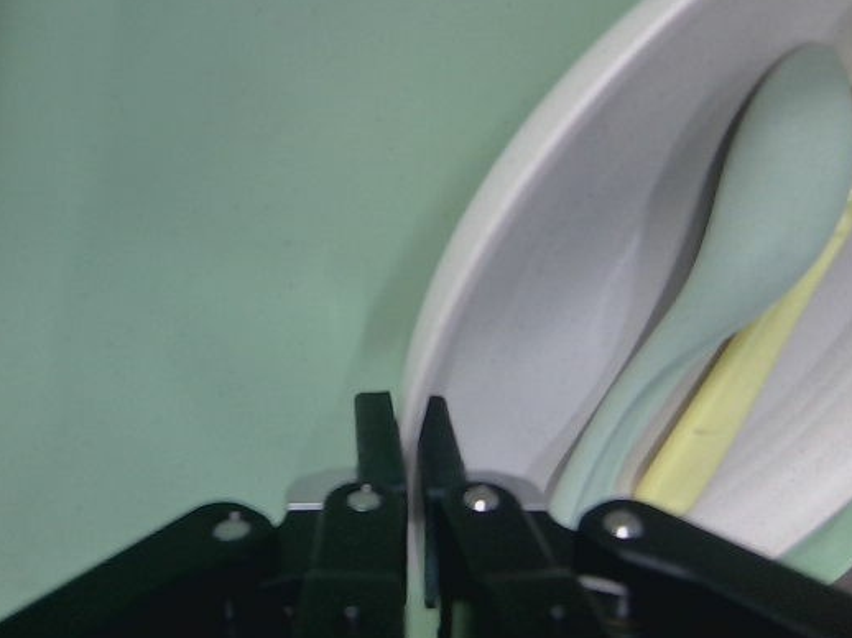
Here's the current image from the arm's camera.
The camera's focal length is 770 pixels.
<question>How should I move — left/right, up/down — so the gripper aims at the spoon at <785, 180>, in centimeters? Just the number. Count right and up as positive.</question>
<answer>(8.7, 5.1)</answer>
<question>distance from camera to the spoon at <785, 180>, in centimeters? Just the number.</question>
<answer>17.3</answer>
